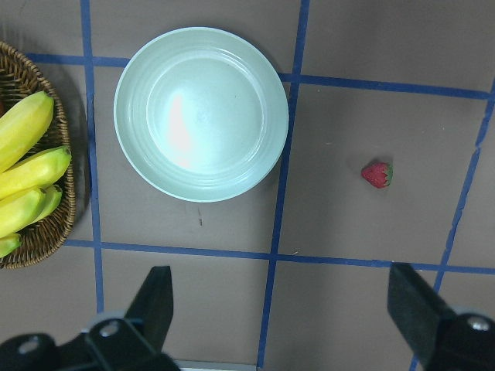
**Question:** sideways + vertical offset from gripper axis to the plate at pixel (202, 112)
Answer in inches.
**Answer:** 3.1 inches left / 2.6 inches up

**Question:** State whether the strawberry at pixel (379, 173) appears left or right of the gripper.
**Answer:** right

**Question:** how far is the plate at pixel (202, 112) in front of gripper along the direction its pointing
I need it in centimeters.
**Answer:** approximately 28.7 centimeters

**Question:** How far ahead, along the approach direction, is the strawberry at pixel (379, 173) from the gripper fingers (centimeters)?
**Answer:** approximately 28.3 centimeters

